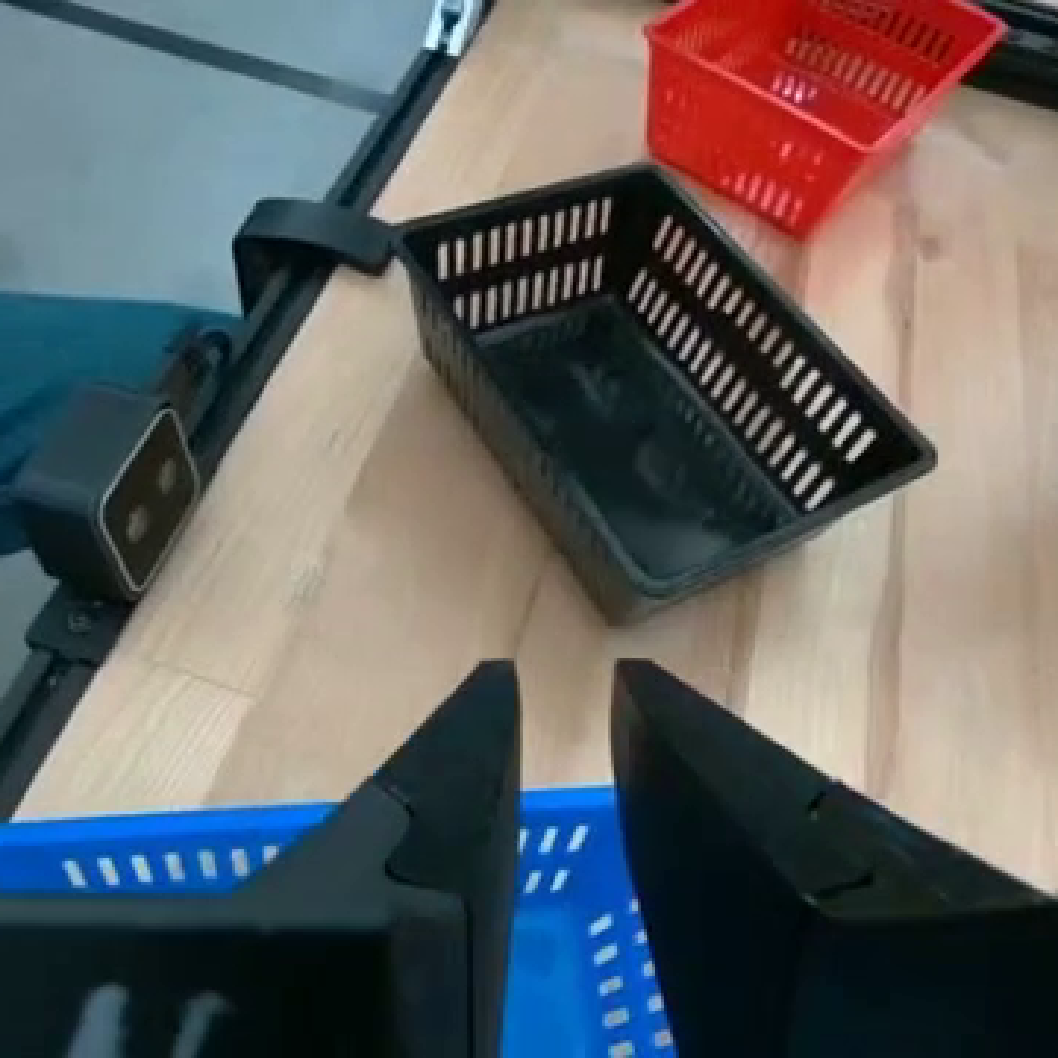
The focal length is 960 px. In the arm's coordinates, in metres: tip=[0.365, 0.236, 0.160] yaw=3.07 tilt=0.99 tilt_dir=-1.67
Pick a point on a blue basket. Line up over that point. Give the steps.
Blue basket: pixel (580, 980)
Going straight down, the gripper lands at: (478, 986)
Offset right in the image ≈ 0.025 m
Offset up in the image ≈ 0.002 m
Image right, in the arm's axes = (cos(yaw), sin(yaw)) = (cos(3.07), sin(3.07)) = (-0.997, 0.072)
Image up, in the arm's axes = (-sin(yaw), cos(yaw)) = (-0.072, -0.997)
Move = offset right × image right + offset up × image up = 0.025 × (-0.997, 0.072) + 0.002 × (-0.072, -0.997) = (-0.025, 0.000) m
New position = tip + move = (0.365, 0.236) + (-0.025, 0.000) = (0.340, 0.236) m
Distance to move = √((-0.025)² + 0.000²) = 0.025 m
Lined up before the move (within 0.02 m)? 0.025 ≥ 0.02, so no
